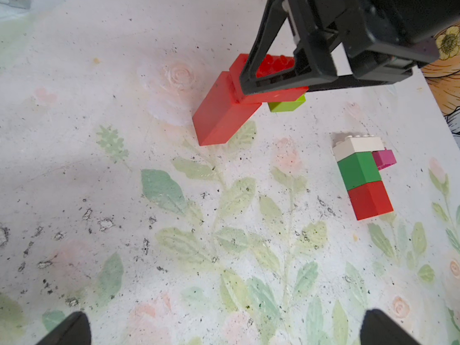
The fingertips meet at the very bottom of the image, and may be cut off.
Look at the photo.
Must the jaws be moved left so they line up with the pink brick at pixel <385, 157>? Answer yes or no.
no

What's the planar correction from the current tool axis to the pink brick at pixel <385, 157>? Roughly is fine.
8 in to the right, 3 in down

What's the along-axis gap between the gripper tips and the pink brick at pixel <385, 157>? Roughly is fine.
11 in

